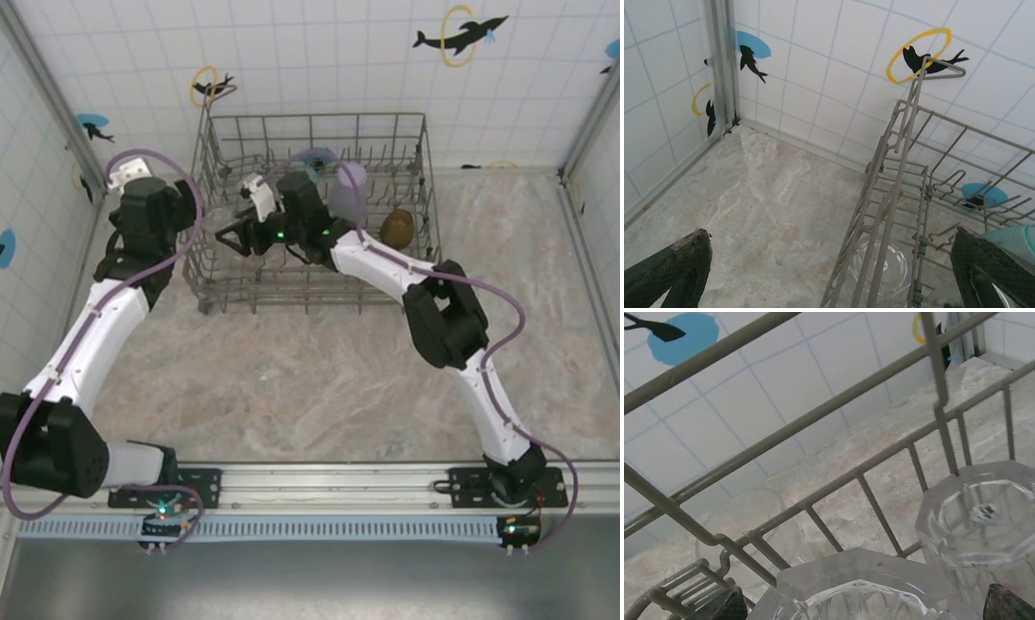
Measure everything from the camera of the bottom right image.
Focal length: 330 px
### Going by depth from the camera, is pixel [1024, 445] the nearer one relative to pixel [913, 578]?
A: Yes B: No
B

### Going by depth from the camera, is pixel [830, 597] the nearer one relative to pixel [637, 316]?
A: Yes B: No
A

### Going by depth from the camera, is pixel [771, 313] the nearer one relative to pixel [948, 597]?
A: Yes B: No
B

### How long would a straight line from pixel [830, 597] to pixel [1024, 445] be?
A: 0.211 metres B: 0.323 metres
B

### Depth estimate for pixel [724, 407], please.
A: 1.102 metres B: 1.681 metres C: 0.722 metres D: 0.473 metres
D

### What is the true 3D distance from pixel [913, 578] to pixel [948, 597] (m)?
0.011 metres

